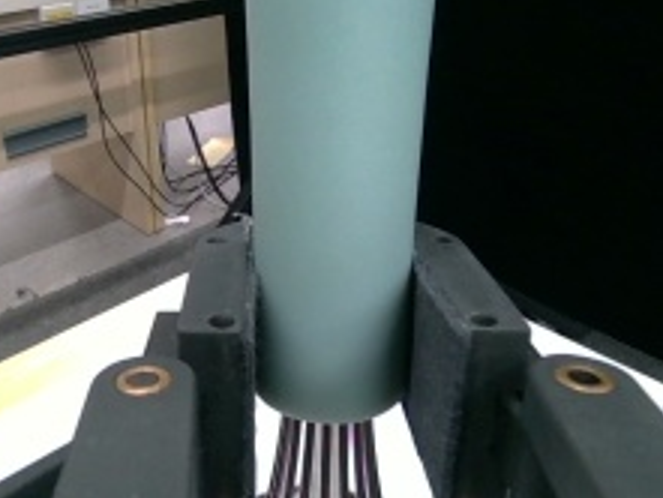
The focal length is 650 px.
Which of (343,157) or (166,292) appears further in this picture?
(166,292)

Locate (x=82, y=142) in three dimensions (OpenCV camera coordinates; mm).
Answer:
(-616, -264, 1549)

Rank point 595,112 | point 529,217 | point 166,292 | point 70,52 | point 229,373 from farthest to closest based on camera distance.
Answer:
point 70,52 > point 529,217 > point 595,112 > point 166,292 > point 229,373

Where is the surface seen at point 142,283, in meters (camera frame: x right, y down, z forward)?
(-0.493, 0.090, 1.653)

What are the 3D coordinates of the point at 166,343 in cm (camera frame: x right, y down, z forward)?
(-2.2, 1.3, 8.5)

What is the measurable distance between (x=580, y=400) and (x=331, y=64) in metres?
0.05

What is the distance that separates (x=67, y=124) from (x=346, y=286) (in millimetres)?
1577

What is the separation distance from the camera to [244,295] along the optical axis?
3.32 inches

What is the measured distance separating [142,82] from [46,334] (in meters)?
0.66

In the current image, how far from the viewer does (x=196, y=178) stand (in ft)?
6.67

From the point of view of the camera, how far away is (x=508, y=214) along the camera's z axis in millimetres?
1145

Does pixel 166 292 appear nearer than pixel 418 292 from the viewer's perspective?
No

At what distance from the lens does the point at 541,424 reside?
0.07 m

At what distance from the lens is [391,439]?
46.5cm

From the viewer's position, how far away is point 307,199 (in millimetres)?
85

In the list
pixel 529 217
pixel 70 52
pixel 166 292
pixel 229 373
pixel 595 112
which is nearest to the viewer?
pixel 229 373

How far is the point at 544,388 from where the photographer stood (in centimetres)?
7.2

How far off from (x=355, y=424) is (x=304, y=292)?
2.3 cm

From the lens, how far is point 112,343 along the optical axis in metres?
0.55

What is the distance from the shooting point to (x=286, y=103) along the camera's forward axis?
3.20 inches

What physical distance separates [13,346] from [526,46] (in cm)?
121.2

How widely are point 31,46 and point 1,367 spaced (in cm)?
73.2

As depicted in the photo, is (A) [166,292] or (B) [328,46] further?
(A) [166,292]
